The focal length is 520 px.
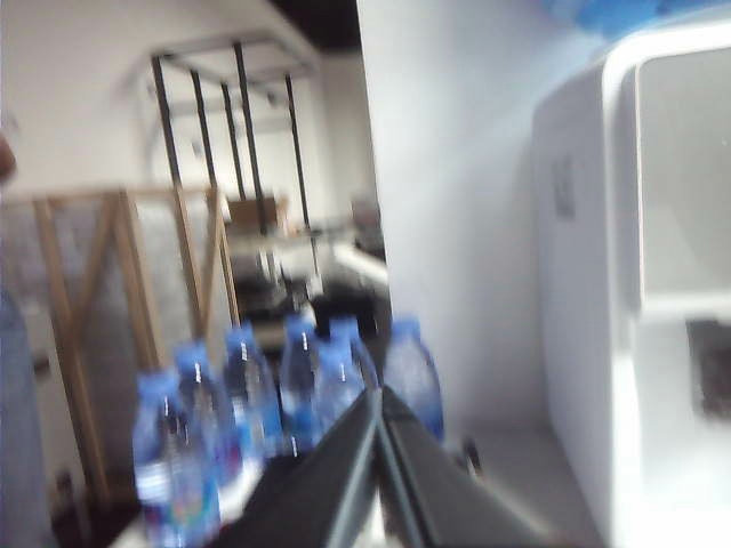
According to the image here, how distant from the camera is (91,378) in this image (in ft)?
6.75

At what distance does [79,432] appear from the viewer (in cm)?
203.9

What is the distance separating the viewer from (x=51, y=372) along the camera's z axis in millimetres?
1878

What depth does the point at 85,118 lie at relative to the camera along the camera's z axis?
9.589 feet

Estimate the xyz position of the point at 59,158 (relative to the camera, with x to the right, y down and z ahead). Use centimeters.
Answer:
(-164.5, -61.4, 272.0)

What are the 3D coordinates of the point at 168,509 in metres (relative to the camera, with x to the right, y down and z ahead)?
(-0.192, 0.218, 0.485)

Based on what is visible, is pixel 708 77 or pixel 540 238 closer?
pixel 708 77

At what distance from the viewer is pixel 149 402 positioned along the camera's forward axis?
485 millimetres

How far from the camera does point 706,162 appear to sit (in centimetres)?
30.2

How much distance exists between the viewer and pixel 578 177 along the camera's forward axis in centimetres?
38.4

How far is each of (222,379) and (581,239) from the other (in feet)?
1.38

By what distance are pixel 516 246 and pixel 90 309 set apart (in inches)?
74.62

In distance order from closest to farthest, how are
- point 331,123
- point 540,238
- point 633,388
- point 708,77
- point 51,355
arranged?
point 708,77
point 633,388
point 540,238
point 51,355
point 331,123

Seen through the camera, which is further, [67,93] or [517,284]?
[67,93]

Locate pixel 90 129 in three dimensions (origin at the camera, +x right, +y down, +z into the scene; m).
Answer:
(-1.614, -0.829, 2.958)

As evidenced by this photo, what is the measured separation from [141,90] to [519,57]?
346.8 centimetres

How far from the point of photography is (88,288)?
78.60 inches

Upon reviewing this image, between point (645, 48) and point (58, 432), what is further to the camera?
point (58, 432)

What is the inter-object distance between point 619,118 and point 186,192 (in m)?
2.29

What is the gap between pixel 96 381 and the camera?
6.738 ft

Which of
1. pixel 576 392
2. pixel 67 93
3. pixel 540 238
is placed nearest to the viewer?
pixel 576 392

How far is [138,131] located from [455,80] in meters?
3.32

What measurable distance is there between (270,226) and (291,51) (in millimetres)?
2033
